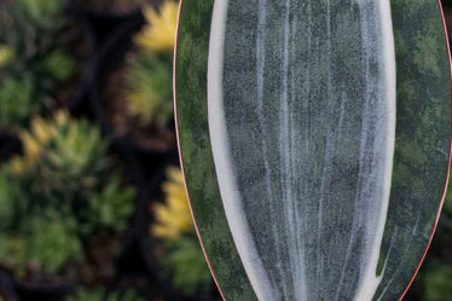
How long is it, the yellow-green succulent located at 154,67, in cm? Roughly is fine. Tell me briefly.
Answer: Probably 7 centimetres.
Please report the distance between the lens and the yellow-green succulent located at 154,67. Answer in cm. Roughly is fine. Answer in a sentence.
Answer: It's roughly 54 centimetres from the lens.
